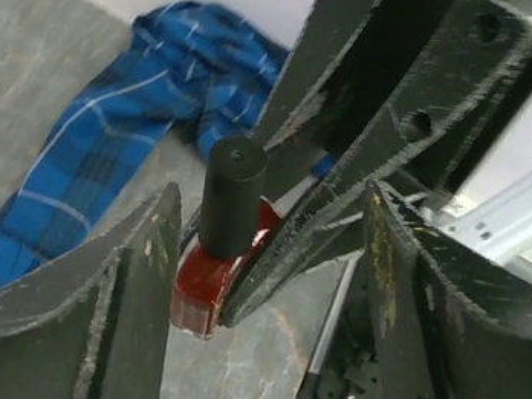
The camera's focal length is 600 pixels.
> Is the black cap at (x=237, y=159) more than 3 centimeters off the line the gripper points along? Write 1 for yes and 0 for no.
0
> To reach the black cap at (x=237, y=159) in this image, which way should the small dark red polish bottle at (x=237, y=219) go vertically?
Up.
